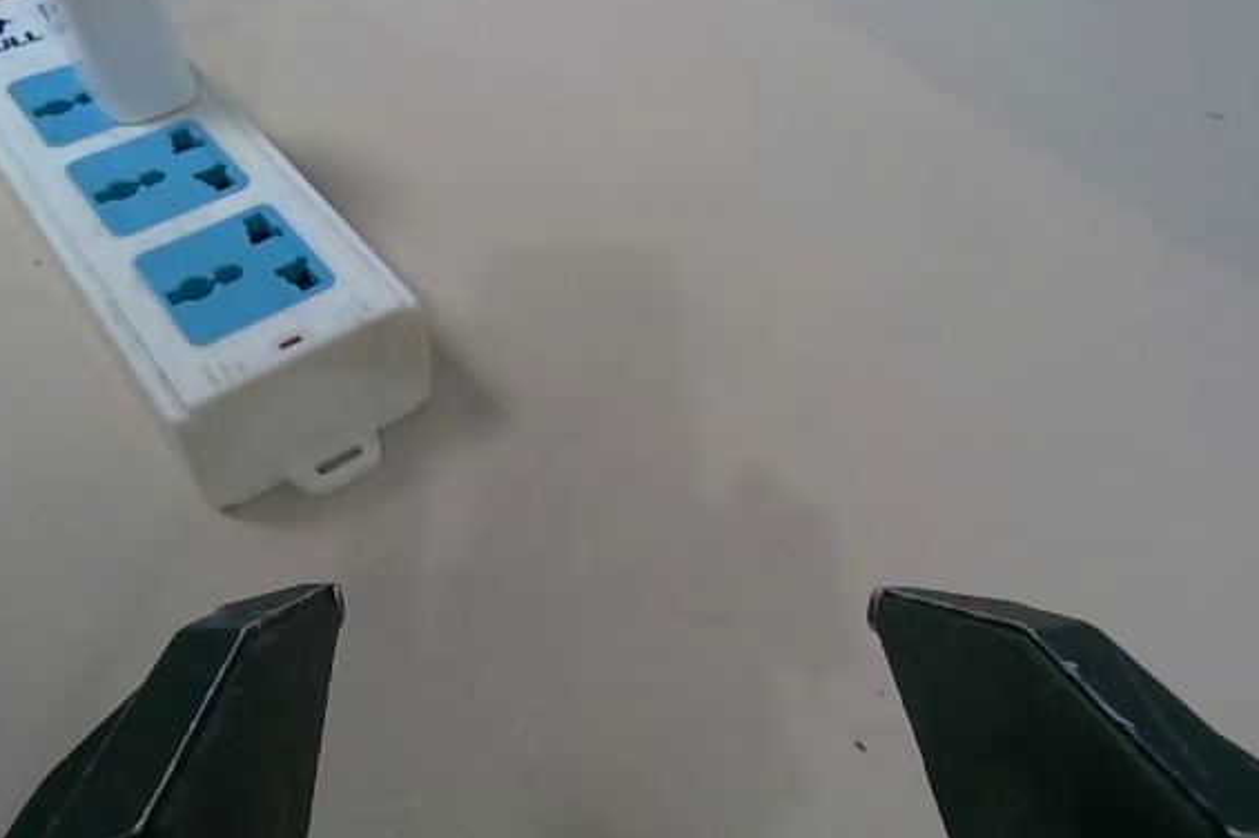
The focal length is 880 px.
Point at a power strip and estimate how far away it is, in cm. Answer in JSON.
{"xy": [266, 333], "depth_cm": 18.3}
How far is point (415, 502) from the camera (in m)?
0.203
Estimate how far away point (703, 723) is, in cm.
16.9
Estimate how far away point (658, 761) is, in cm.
16.4
